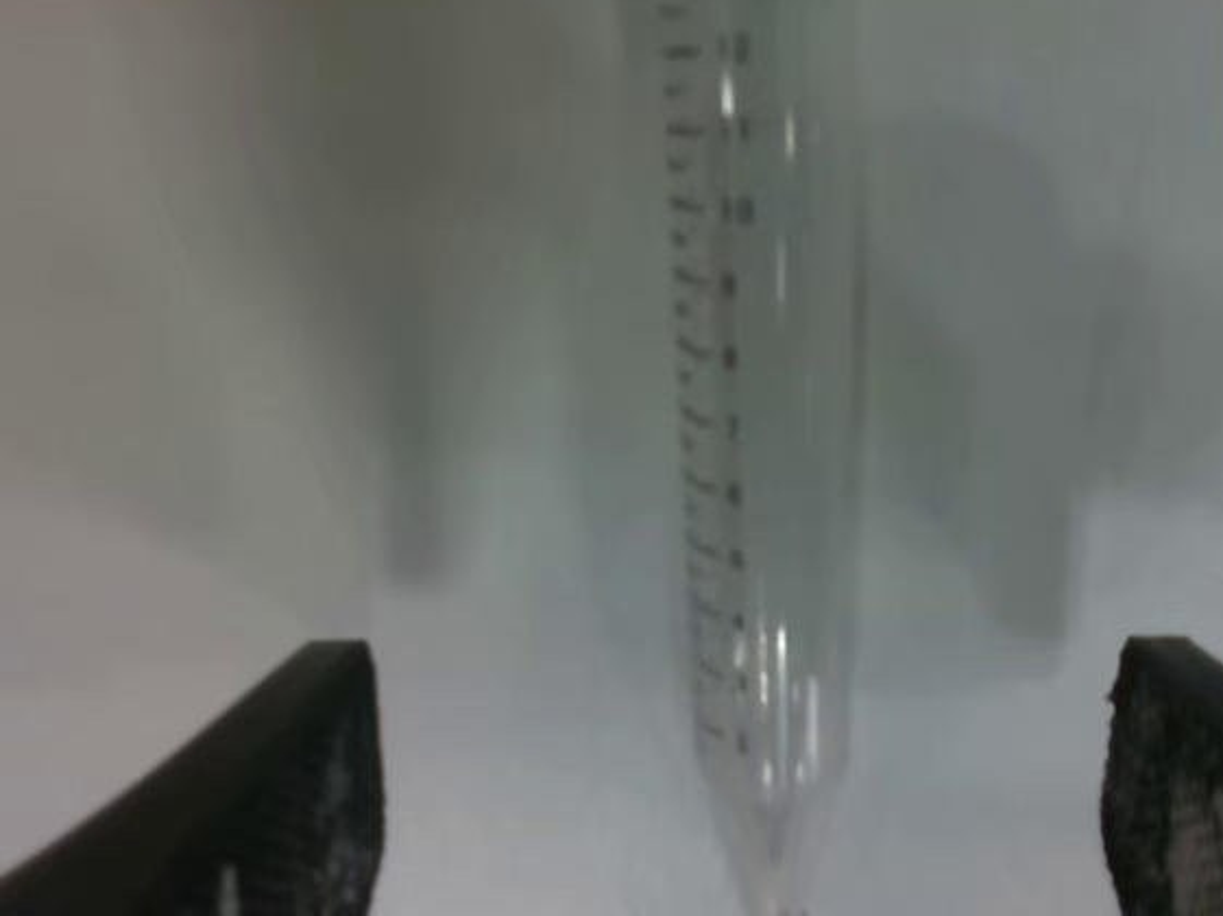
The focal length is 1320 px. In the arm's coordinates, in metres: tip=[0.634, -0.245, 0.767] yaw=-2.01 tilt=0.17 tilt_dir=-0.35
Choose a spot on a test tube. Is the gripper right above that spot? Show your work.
Test tube: pixel (755, 417)
Where the gripper would land: (721, 627)
Error right in the image ≈ 0.002 m
Error up in the image ≈ 0.023 m
Image right, in the arm's axes = (cos(yaw), sin(yaw)) = (cos(-2.01), sin(-2.01)) = (-0.425, -0.905)
Image up, in the arm's axes = (-sin(yaw), cos(yaw)) = (0.905, -0.425)
Move = error right · image right + error up · image up = 0.002 · (-0.425, -0.905) + 0.023 · (0.905, -0.425) = (0.020, -0.012) m
Target = tip + move = (0.634, -0.245) + (0.020, -0.012) = (0.654, -0.257) m
Distance to move = √(0.020² + (-0.012)²) = 0.023 m
Lined up (within 0.02 m)? 0.023 ≥ 0.02, so no
